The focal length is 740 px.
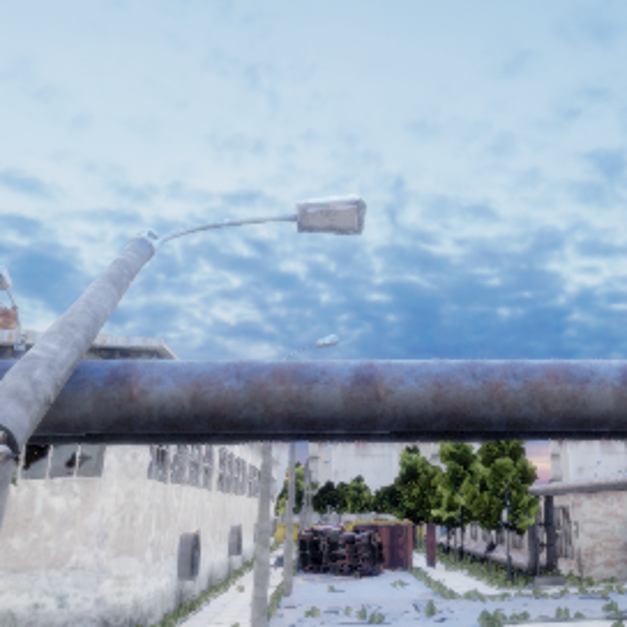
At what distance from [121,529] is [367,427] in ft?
75.0

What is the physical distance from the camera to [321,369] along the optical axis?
19.6 feet

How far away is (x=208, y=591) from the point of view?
133 feet

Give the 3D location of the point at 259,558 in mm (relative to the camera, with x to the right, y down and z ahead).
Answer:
(-1541, 8015, 25782)

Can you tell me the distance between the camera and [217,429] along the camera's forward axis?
19.8ft

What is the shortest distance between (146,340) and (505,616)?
56.9ft

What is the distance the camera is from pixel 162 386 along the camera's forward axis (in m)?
5.94

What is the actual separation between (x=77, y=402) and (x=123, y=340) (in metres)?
22.5

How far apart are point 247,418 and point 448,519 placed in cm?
5379

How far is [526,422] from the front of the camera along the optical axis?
19.4 feet

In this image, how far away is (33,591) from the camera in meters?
26.6

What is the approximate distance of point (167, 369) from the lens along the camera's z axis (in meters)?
6.02

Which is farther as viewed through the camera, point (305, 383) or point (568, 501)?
point (568, 501)

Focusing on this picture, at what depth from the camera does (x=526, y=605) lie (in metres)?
33.8

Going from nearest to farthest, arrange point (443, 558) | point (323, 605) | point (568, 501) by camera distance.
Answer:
point (323, 605) < point (568, 501) < point (443, 558)

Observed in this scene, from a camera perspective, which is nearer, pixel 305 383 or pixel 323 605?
pixel 305 383

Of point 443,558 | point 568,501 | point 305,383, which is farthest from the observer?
point 443,558

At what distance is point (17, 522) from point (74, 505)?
6.05 ft

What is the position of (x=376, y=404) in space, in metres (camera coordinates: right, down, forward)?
(0.54, 0.70, 5.88)

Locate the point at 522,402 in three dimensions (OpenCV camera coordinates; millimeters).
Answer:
(1708, 708, 5841)

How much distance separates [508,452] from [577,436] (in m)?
39.3

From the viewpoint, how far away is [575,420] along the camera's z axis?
19.3ft
